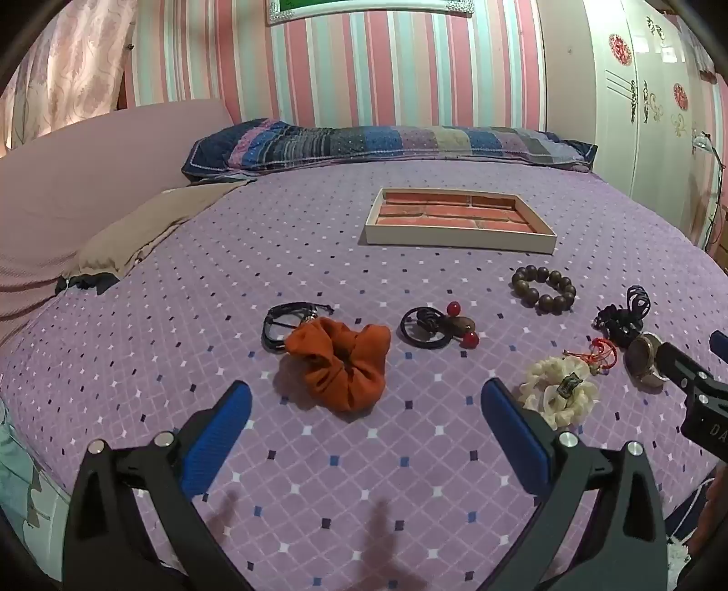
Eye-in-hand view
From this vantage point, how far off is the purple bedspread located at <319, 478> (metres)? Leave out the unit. 0.176
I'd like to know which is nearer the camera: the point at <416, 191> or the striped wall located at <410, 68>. point at <416, 191>
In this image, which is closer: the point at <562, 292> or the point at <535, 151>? point at <562, 292>
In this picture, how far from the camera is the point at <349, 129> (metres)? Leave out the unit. 1.340
